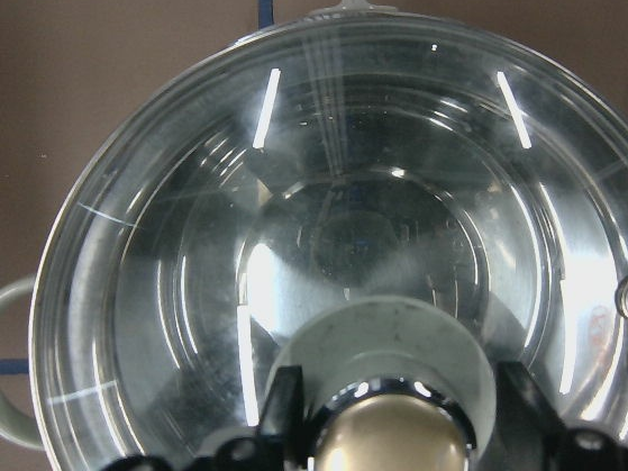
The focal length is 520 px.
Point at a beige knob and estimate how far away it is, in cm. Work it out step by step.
Pixel: (388, 432)
Edges: (325, 432), (461, 432)
Size in the image = 461 - 325 = 136 px
Real size ≈ 3.3 cm
Distance from the camera = focal length * real size / size in the image = 520 * 3.3 / 136 = 12.6 cm
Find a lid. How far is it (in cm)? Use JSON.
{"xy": [351, 155], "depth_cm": 21.0}
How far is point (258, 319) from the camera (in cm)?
21.3
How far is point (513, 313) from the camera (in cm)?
22.2
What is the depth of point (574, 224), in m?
0.203
